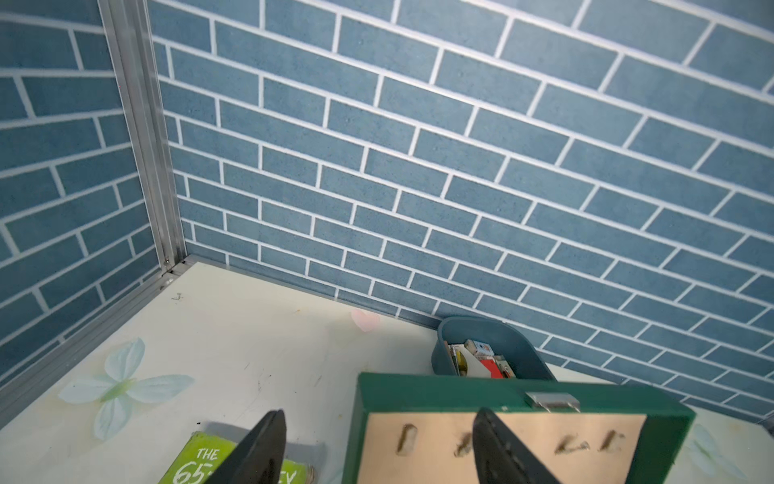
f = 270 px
camera range to the book at 208,449: 10.2 inches.
jaw alignment to the book at 208,449: 6.4 inches left and 7.1 inches down.
